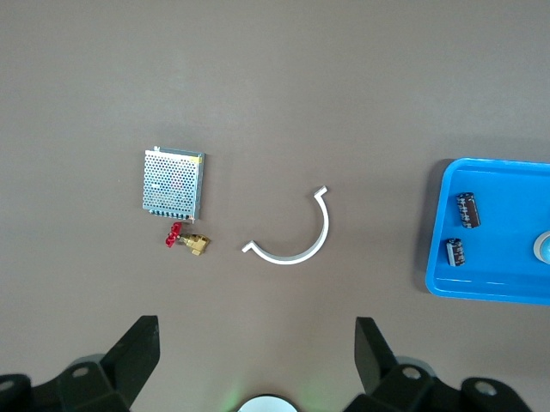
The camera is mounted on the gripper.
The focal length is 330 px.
From the look of it, the point at (485, 160) is 57.7cm from the camera.
The point at (97, 202) appears at a camera distance of 65.9cm.
The camera is separated from the point at (308, 348) by 70.1cm.
